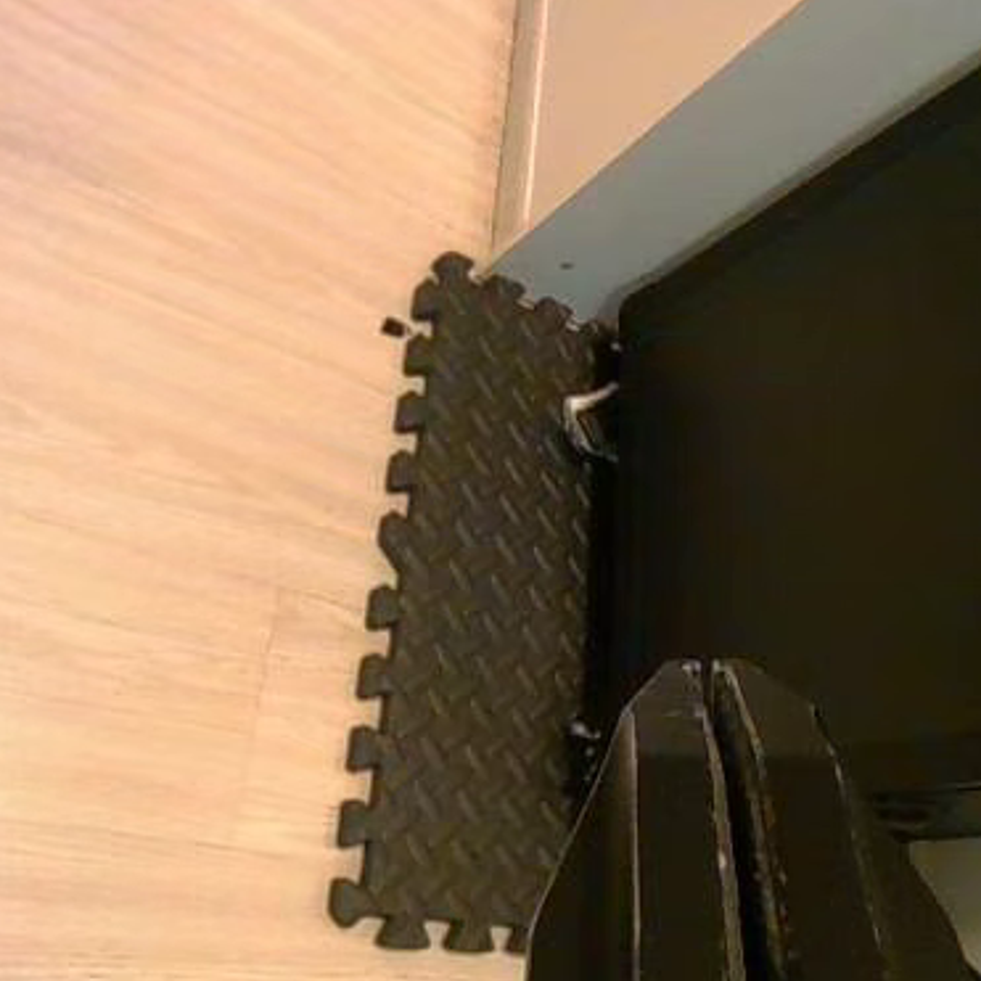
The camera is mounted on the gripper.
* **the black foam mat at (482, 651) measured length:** 56.4 cm
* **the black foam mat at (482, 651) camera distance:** 85.5 cm
